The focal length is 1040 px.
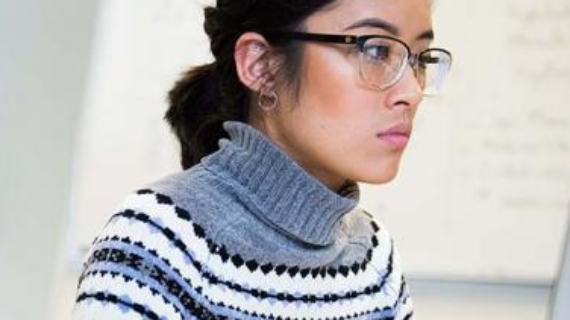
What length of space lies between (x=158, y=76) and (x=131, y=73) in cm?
6

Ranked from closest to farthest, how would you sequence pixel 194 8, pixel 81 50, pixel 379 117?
pixel 81 50 → pixel 379 117 → pixel 194 8

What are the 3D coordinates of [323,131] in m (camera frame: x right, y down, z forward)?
(0.04, -0.03, 0.97)

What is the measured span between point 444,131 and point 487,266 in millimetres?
340

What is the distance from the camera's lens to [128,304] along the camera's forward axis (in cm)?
80

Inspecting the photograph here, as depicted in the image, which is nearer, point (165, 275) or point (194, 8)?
point (165, 275)

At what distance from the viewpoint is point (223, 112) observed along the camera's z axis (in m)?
1.08

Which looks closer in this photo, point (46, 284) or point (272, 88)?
point (46, 284)

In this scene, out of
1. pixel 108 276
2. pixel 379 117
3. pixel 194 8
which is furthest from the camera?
pixel 194 8

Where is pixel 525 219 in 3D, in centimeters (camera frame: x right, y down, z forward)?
(58, 14, 251)

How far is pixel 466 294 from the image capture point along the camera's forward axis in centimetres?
254

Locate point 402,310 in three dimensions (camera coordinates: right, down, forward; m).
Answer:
(0.12, 0.15, 1.06)

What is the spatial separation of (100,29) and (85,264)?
0.64m

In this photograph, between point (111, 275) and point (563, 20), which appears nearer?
point (111, 275)

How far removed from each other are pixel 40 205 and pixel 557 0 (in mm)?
2398

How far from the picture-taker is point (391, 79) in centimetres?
95

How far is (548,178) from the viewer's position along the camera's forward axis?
2.52 m

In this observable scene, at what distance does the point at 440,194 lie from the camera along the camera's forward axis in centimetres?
250

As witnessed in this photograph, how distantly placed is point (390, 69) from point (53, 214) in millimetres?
735

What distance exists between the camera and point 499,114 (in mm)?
2505

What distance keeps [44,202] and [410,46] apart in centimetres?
75

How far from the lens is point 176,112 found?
3.75 feet

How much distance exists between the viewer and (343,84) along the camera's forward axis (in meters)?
0.96
